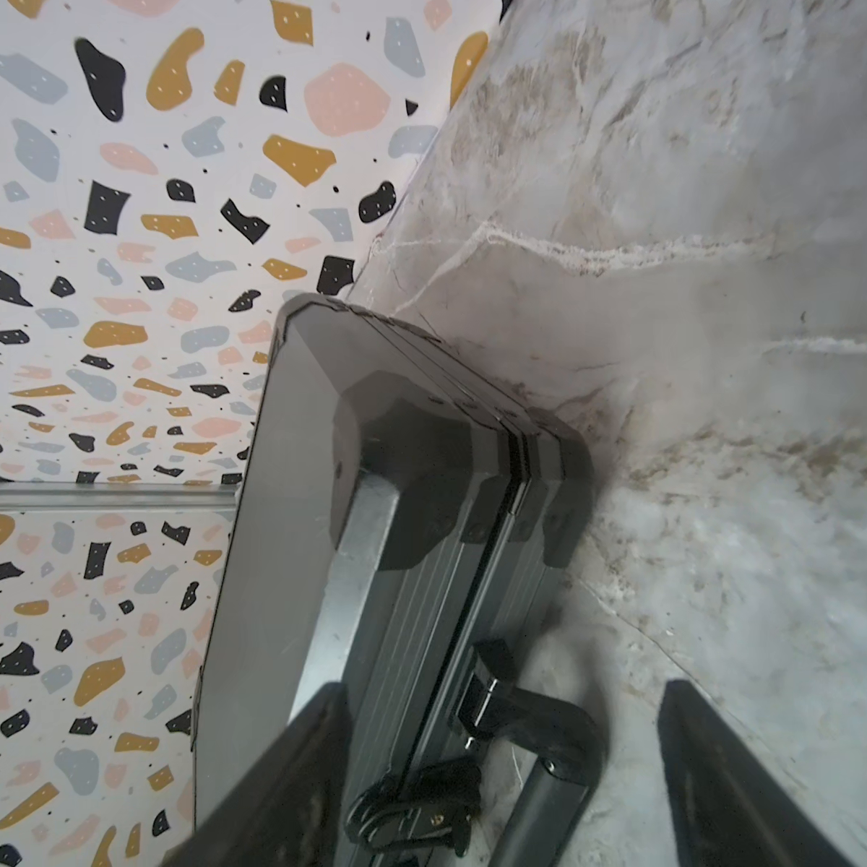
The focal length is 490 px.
How far sideways must you move the gripper to be aligned with the black latch seen at (415, 810)?
Answer:
Probably 3.8 centimetres to the left.
The handle seen at (542, 751): lateral and vertical shift needed to align the TCP?
Answer:
Roughly 1.4 centimetres to the right and 10.1 centimetres down.
how far till the fingertips are even with the handle seen at (542, 751)
Answer:
Close to 5.5 centimetres.
